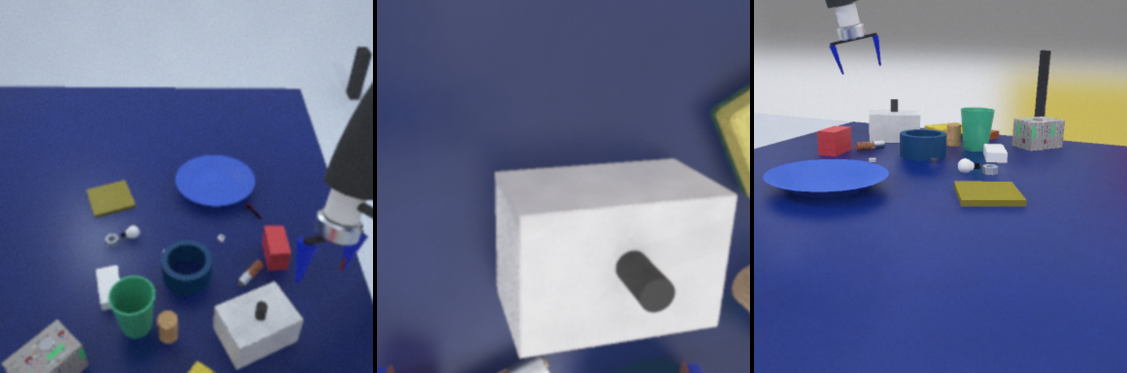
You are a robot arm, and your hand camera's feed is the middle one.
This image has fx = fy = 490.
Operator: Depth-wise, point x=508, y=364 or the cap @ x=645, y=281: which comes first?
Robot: the cap @ x=645, y=281
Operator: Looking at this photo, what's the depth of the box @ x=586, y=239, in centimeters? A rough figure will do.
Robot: 25 cm
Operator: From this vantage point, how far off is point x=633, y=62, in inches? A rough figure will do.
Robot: 12 in
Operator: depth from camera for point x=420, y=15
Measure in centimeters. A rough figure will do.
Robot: 26 cm
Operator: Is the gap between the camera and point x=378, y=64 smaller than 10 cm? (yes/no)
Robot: no
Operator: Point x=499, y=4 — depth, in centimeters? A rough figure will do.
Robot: 27 cm
